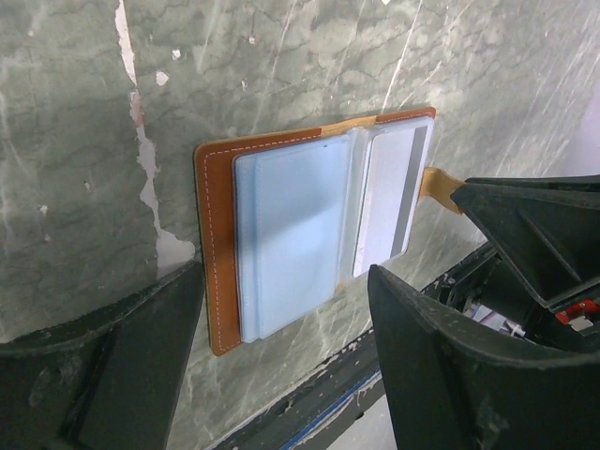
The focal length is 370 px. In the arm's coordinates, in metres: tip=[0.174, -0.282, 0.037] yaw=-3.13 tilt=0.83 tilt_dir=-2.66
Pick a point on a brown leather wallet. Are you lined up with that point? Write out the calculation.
Brown leather wallet: pixel (213, 157)
Where the gripper would land if lowered straight down: (271, 254)
Gap right in the image ~ -0.018 m
Gap up in the image ~ 0.047 m
Image right, in the arm's axes = (cos(yaw), sin(yaw)) = (cos(-3.13), sin(-3.13)) = (-1.000, -0.012)
Image up, in the arm's axes = (-sin(yaw), cos(yaw)) = (0.012, -1.000)
Move = gap right * image right + gap up * image up = -0.018 * (-1.000, -0.012) + 0.047 * (0.012, -1.000) = (0.019, -0.047) m
Target = tip + move = (0.174, -0.282) + (0.019, -0.047) = (0.193, -0.329) m
Distance to move = sqrt(0.019**2 + (-0.047)**2) = 0.051 m
Lined up (within 0.02 m)? 0.051 >= 0.02, so no
